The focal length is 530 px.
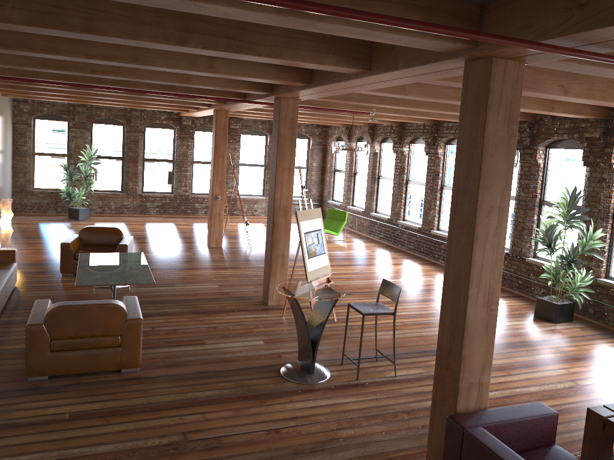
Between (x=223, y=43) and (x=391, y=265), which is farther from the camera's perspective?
(x=391, y=265)

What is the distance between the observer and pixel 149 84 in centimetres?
831

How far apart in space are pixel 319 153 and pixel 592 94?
12370mm

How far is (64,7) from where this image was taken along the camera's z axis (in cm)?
388

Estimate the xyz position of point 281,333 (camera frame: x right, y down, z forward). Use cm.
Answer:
(-33, 165, 681)

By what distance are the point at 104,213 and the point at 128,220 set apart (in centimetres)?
115

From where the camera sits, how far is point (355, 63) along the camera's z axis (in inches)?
188

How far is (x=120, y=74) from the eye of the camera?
678 centimetres

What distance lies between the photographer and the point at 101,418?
4486 millimetres

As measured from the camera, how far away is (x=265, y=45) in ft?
14.6

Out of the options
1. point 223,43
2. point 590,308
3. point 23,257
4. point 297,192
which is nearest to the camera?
point 223,43

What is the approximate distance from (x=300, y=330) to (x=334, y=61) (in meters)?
2.79

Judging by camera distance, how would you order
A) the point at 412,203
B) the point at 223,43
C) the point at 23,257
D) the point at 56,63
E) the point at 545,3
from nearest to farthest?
the point at 545,3
the point at 223,43
the point at 56,63
the point at 23,257
the point at 412,203

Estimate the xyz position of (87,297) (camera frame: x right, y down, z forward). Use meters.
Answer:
(-3.20, 1.35, 7.74)

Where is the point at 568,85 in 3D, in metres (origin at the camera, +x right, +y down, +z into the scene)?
(2.82, -1.30, 5.72)

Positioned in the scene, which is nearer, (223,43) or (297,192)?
(223,43)

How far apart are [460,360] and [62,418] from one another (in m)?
3.28

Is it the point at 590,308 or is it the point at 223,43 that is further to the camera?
the point at 590,308

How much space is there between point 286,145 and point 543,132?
182 inches

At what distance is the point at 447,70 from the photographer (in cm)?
428

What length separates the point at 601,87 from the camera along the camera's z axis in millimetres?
5905

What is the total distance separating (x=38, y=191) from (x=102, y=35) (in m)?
12.5

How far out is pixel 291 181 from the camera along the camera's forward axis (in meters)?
7.82
